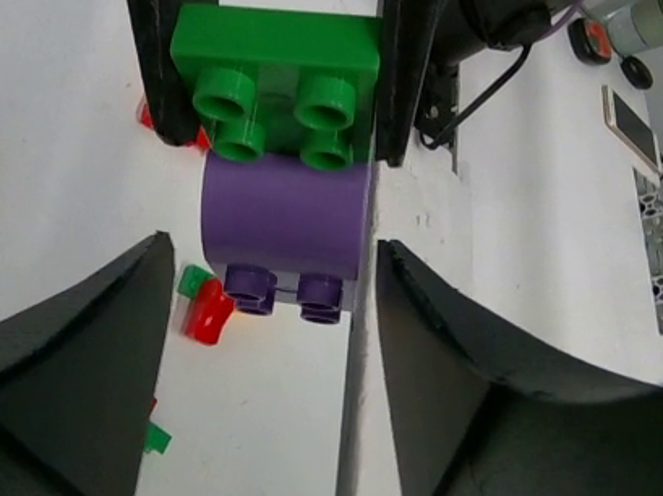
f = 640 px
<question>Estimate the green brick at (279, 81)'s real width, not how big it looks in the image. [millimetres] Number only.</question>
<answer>30</answer>
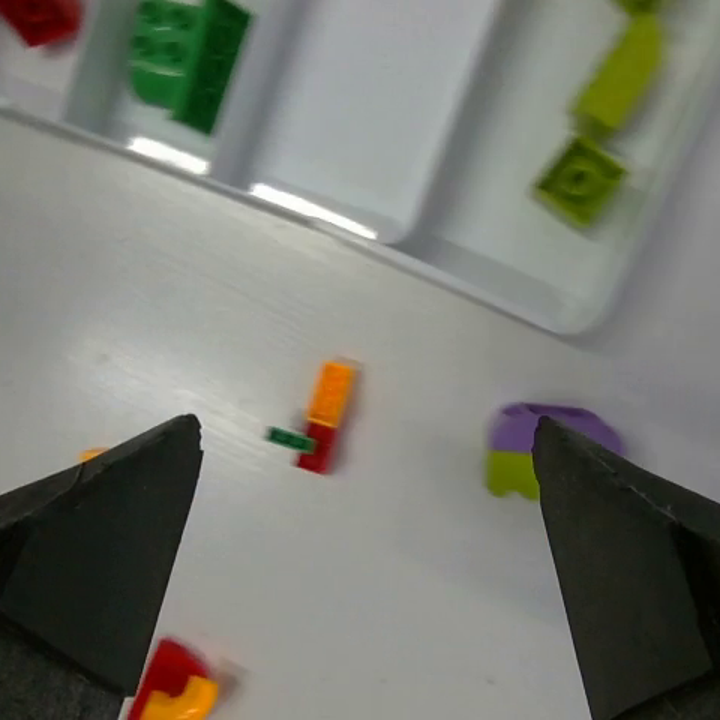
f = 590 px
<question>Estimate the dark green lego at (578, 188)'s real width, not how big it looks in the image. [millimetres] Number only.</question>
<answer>30</answer>
